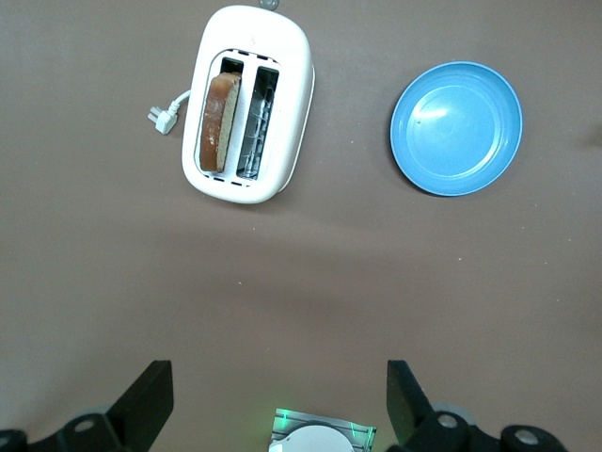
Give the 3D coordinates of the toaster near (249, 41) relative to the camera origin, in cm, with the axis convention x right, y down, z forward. [-6.0, -20.9, 40.2]
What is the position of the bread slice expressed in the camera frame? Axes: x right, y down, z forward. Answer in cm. [-8.3, -12.3, 36.1]
